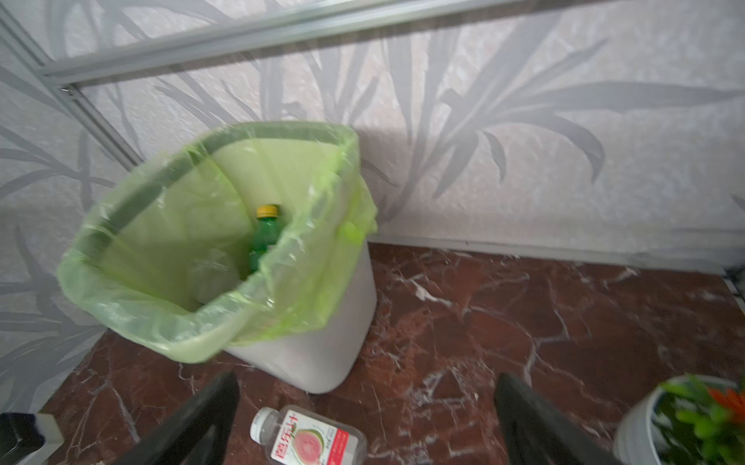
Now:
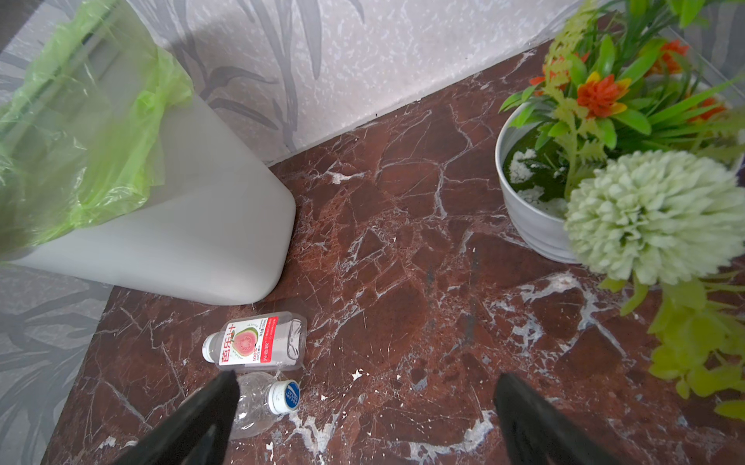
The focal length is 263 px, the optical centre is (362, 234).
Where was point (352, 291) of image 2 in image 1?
[422, 432]
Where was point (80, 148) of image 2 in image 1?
[308, 284]
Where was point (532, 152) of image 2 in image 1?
[668, 422]
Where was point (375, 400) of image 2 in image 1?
out of view
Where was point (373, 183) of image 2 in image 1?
[459, 319]
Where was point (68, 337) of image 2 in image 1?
[85, 314]
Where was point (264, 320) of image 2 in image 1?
[333, 429]
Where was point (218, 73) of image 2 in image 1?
hidden
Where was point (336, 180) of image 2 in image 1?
[421, 295]
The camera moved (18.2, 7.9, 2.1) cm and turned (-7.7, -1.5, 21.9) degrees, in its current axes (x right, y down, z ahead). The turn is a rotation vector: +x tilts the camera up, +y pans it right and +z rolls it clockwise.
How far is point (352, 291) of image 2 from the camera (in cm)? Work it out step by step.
Same point in image 1: (422, 432)
Lens distortion: small, but non-square pixels can throw off triangulation
Depth by eye ≈ 35.7 cm
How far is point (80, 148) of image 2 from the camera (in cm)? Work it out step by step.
Same point in image 1: (308, 284)
Lens distortion: small
Corrected for the turn = (308, 284) rotated by (7.7, 1.5, -21.9) degrees = (331, 264)
Shift in x = 331 − 80 = 251 px
Pixels from centre = 331 − 362 = -31 px
Depth = (focal length × move right − pixels from centre × move ahead) / shift = (263 × 18.2 − (-31) × 2.1) / 251 = (4786.6 − (-65.1)) / 251 = 4851.7 / 251 = 19.3 cm
